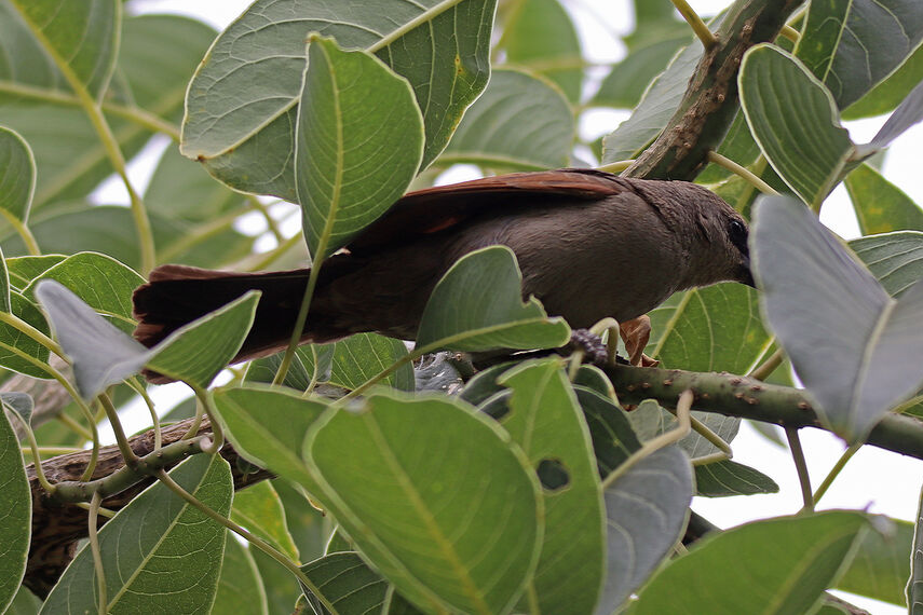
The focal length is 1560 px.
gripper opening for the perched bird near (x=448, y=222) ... 0.043 metres
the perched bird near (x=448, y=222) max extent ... 0.176 metres
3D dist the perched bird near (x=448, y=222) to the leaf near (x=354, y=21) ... 0.063 metres
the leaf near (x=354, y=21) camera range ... 0.437 metres
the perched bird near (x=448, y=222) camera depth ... 0.447 metres
